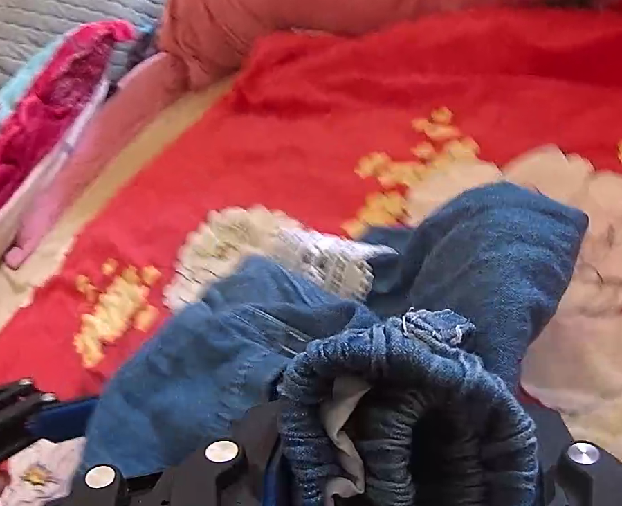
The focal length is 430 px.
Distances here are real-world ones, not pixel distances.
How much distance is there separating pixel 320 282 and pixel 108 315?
0.733 feet

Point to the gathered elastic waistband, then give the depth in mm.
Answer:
(421, 503), 78 mm

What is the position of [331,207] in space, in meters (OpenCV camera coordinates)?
(0.013, -0.030, 0.275)

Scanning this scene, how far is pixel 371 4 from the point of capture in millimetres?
395

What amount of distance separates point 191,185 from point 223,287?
248 mm

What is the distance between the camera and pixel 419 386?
0.076 m

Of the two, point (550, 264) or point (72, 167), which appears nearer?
point (550, 264)

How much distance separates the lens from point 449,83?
0.314 metres

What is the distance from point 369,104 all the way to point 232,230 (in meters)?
0.168

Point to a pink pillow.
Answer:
[19,143]

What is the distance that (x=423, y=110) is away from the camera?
31.6 cm

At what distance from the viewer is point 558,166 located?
0.670 feet

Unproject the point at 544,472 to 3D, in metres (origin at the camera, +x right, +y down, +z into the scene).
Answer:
(0.045, 0.045, 0.068)

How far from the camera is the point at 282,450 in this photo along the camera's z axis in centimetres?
8.3

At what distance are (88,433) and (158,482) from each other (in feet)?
0.334

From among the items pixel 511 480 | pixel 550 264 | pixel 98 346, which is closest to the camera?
pixel 511 480

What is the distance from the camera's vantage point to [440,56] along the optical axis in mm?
329

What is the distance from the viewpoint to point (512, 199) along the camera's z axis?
0.462ft

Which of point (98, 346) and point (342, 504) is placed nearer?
point (342, 504)
